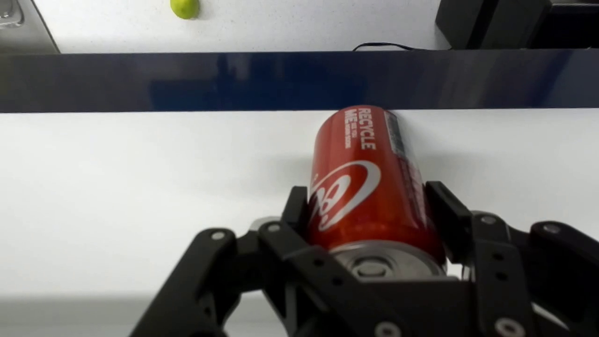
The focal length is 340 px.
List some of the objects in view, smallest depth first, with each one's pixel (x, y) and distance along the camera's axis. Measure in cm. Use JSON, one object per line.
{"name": "grey metal object", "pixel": [369, 260], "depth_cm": 12.3}
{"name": "black plastic box", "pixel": [465, 24], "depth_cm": 66.2}
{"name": "grey metal object", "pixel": [23, 30], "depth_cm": 81.5}

